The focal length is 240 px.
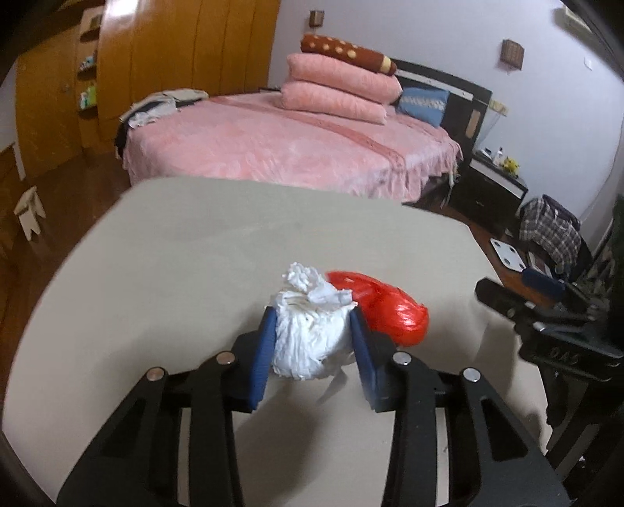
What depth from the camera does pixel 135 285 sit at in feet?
0.581

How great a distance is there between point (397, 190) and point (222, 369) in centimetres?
89.9

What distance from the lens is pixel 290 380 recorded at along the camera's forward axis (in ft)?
0.485

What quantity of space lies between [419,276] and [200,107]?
1433mm

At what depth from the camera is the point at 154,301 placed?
0.171 m

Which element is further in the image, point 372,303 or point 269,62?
point 269,62

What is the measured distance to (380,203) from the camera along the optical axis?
35.3cm

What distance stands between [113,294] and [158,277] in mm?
52

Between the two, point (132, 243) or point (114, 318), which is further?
point (132, 243)

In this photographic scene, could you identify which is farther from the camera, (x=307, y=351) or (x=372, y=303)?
(x=372, y=303)

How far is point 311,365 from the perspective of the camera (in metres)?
0.105

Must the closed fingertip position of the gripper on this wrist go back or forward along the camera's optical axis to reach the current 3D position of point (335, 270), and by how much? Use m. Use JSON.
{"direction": "forward", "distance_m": 0.103}

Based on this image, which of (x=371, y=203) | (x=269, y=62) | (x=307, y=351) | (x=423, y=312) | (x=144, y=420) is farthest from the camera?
(x=269, y=62)

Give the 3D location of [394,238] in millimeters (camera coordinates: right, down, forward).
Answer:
(102, -23, 291)

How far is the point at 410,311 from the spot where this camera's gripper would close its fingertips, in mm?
77

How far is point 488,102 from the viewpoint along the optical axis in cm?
123.7

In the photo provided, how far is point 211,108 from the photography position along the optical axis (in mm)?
1020

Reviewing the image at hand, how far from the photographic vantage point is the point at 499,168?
1.246 meters

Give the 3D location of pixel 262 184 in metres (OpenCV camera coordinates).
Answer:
(-0.077, -0.106, 0.339)

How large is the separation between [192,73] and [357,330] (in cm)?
321.5

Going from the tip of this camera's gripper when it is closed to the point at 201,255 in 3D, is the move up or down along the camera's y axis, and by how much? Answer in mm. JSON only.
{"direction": "up", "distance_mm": 35}

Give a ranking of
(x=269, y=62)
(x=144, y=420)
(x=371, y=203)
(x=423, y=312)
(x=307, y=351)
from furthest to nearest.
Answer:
(x=269, y=62), (x=371, y=203), (x=423, y=312), (x=307, y=351), (x=144, y=420)

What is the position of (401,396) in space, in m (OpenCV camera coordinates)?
(0.027, 0.043, 0.061)

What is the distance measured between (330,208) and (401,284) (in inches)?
5.57

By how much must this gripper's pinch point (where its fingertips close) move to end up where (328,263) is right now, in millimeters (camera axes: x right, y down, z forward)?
(15, -28, 109)

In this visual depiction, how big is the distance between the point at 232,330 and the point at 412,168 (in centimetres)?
95.5

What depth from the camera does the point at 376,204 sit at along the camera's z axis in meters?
0.348
